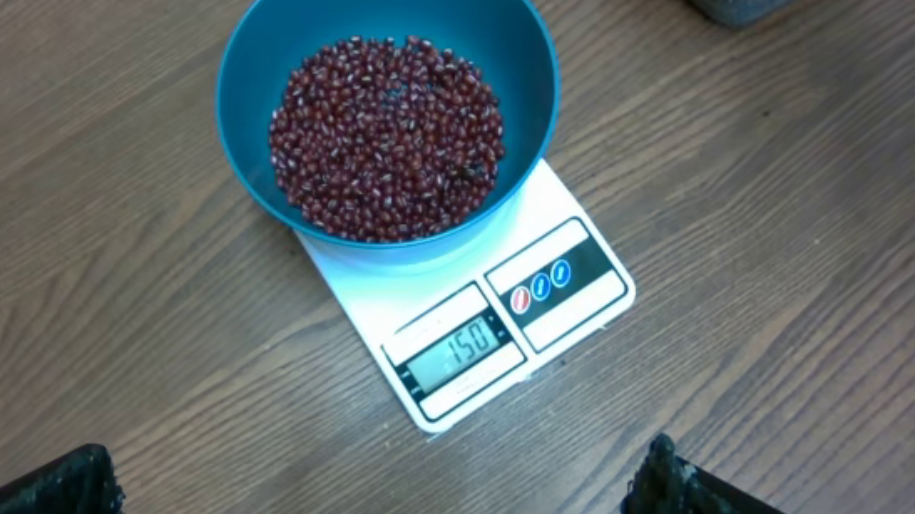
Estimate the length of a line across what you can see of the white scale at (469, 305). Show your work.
Physical size ≈ 15.1 cm
Edges: (363, 339), (575, 203)
Size in the image = sqrt((575 - 363)^2 + (339 - 203)^2) = 252 px
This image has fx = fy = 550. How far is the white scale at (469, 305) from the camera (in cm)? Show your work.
Distance = focal length * physical size / size in the image = 550 * 15.1 / 252 = 33.0 cm
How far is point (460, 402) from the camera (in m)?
0.310
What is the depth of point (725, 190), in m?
0.343
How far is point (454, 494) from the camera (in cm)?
31.3
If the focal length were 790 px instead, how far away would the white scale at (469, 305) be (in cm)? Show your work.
Distance = focal length * physical size / size in the image = 790 * 15.1 / 252 = 47.3 cm
